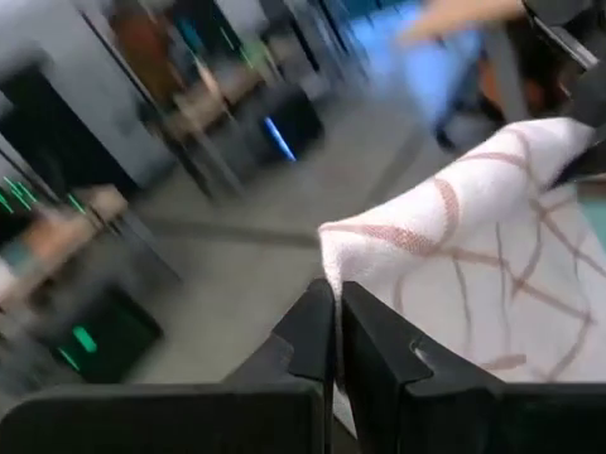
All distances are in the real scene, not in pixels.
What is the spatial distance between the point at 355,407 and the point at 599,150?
0.232 m

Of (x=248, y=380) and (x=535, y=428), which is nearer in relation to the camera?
(x=535, y=428)

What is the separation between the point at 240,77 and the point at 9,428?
4025mm

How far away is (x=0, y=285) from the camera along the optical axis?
95.39 inches

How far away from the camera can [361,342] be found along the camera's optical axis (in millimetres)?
79

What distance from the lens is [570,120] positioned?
0.236 meters

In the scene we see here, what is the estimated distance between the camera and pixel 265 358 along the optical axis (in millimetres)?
65

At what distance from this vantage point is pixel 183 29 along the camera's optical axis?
3512 mm

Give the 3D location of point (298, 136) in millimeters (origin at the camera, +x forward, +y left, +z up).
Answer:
(3552, 41, 780)

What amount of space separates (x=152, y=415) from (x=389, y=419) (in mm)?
42

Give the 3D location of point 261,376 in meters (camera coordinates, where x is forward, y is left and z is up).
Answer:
(0.060, 0.006, -0.022)

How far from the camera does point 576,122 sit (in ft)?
0.771

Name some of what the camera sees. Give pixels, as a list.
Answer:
- towel (332, 270)

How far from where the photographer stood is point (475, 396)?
1.56 inches

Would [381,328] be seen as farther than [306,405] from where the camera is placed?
Yes

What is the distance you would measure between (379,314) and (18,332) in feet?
10.178

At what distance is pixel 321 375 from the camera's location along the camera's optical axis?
6.1cm

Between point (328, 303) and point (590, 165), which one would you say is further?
point (590, 165)
